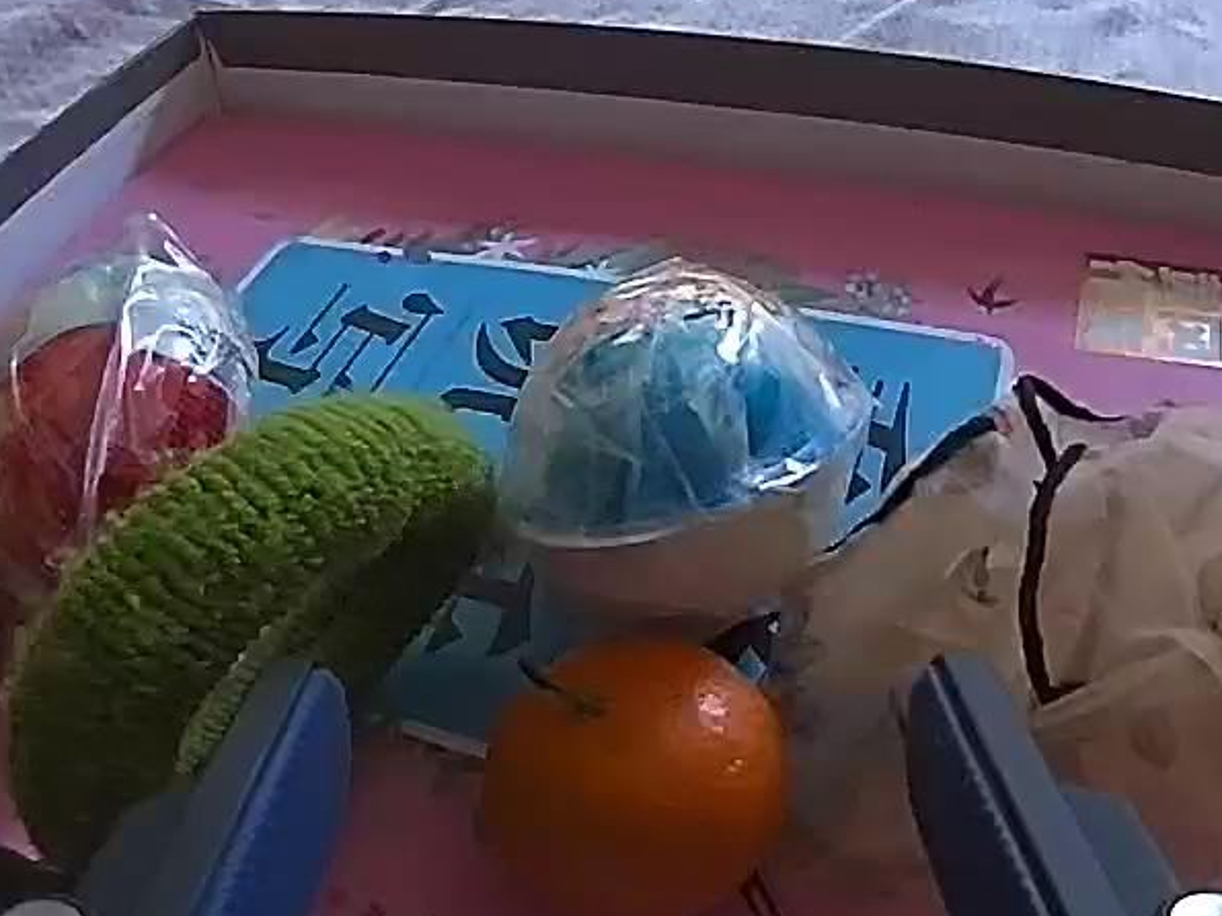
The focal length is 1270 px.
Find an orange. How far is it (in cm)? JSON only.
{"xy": [635, 781], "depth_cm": 14.2}
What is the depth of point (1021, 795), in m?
0.090
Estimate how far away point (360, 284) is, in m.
0.272
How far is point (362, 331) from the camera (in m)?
0.259
